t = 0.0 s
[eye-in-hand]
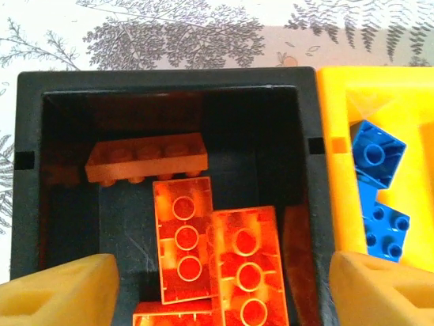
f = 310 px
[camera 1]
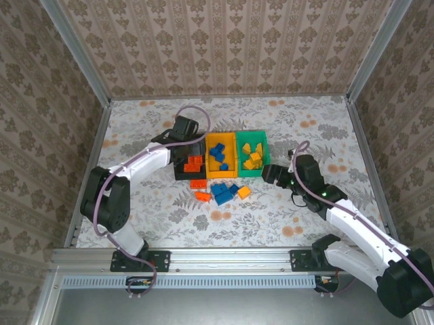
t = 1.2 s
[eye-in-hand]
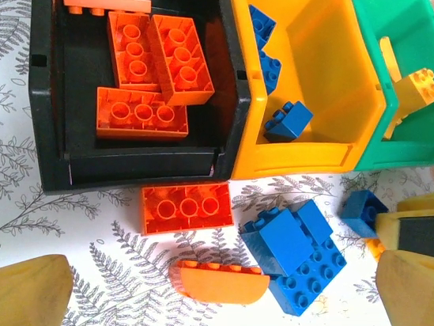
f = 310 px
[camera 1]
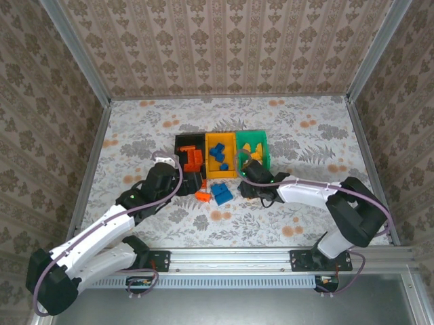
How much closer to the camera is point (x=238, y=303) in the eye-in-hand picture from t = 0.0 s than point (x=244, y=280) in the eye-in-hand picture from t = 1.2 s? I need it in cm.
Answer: 6.7 cm
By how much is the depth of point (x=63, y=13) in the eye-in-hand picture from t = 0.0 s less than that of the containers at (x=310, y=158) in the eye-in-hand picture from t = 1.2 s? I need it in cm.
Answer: 4.5 cm
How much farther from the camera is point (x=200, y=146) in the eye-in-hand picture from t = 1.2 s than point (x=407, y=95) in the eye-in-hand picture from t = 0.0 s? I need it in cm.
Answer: 10.2 cm
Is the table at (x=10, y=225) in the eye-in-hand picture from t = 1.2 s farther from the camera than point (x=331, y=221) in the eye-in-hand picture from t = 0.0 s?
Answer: Yep
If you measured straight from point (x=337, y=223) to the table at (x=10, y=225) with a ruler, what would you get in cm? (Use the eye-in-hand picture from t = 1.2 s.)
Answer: 25.9 cm
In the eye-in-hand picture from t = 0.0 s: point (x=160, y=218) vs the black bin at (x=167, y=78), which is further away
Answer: Point (x=160, y=218)
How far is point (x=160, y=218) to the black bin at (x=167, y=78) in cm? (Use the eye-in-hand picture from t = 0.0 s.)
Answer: 7.9 cm
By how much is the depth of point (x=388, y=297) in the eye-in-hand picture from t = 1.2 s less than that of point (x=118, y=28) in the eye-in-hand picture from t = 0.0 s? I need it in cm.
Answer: 11.5 cm
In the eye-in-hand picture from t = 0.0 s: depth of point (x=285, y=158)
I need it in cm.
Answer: 14.7 cm
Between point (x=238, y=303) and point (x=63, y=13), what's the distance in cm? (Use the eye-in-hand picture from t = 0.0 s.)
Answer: 20.7 cm
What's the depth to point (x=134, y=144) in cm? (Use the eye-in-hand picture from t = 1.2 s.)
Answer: 22.5 cm
